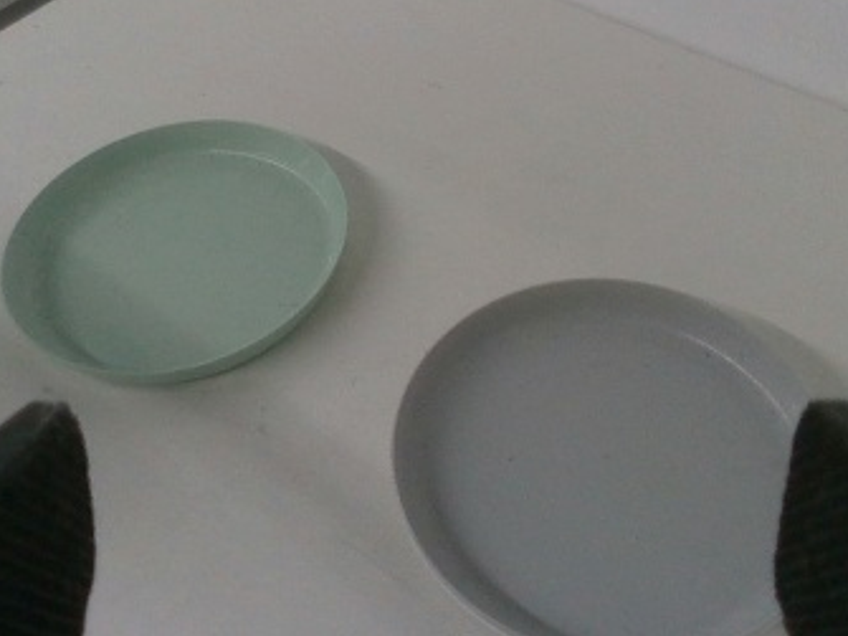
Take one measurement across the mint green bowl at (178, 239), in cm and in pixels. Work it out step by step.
True size ~ 18.1 cm
Opposite edges: (6, 252), (340, 252)
Apparent size = 340 - 6 = 334 px
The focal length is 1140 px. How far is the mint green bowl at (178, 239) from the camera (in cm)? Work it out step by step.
Depth = focal length * true size / apparent size = 1140 * 18.1 / 334 = 61.8 cm
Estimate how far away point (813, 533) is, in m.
0.111
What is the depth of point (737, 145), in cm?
63.5
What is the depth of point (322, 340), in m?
0.572
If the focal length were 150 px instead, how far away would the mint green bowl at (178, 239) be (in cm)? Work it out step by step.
Depth = focal length * true size / apparent size = 150 * 18.1 / 334 = 8.1 cm
